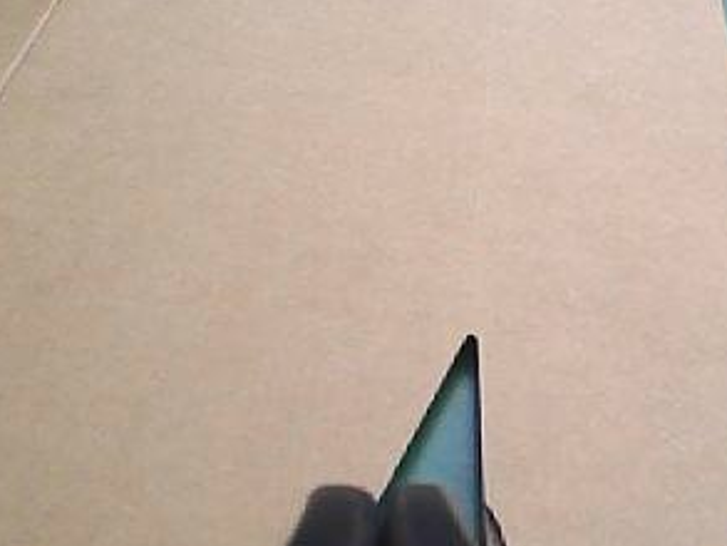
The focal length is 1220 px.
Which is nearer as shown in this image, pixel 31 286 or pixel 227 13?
pixel 31 286

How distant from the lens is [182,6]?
517 millimetres

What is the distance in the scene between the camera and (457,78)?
0.485 meters

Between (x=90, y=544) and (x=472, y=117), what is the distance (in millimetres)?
228

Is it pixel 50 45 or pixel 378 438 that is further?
pixel 50 45

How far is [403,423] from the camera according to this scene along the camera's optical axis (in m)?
0.343

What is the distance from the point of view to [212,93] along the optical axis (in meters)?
0.473

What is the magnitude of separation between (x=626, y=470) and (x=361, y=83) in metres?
0.210

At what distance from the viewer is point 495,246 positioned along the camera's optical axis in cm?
40.7

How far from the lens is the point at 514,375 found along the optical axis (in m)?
0.359

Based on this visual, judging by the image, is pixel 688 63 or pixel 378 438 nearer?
pixel 378 438

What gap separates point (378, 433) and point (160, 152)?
151mm

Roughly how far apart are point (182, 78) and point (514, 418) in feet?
0.687

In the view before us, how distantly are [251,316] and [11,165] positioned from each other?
115mm

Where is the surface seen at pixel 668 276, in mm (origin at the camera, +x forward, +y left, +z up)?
(397, -99, -1)

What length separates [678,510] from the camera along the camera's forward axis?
1.063ft

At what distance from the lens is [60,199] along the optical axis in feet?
1.354

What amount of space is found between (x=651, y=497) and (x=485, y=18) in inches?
10.12

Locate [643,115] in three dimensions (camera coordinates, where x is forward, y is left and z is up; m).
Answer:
(0.467, -0.107, 0.060)

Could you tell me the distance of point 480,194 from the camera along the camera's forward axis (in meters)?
0.428

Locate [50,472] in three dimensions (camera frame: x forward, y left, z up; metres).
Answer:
(0.325, 0.082, -0.053)
